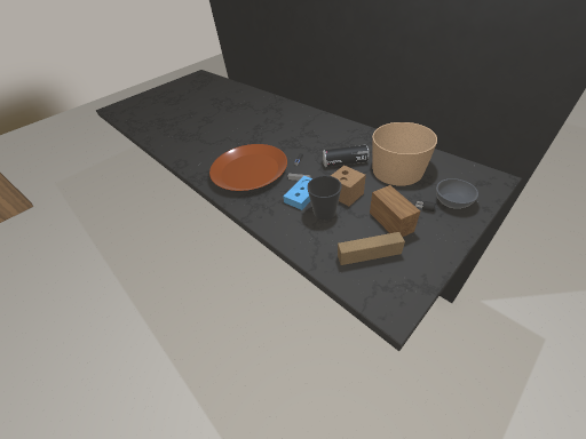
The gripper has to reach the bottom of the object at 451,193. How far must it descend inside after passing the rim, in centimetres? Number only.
3
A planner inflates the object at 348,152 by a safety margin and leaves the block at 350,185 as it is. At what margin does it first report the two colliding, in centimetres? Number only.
7
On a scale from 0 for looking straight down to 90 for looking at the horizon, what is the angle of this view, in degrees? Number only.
44
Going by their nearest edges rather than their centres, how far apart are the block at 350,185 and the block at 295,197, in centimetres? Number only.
3
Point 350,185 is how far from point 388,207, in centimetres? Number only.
12
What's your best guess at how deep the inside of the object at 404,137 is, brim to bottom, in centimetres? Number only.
10
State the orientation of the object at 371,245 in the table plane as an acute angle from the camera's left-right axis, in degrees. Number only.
9
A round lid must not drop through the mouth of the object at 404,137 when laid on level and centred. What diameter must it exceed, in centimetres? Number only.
16
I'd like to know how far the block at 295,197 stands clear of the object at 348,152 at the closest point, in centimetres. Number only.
8
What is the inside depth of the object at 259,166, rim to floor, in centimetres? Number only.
2
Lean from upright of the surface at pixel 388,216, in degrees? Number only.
1
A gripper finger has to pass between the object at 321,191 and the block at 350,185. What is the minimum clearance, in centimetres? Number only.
2
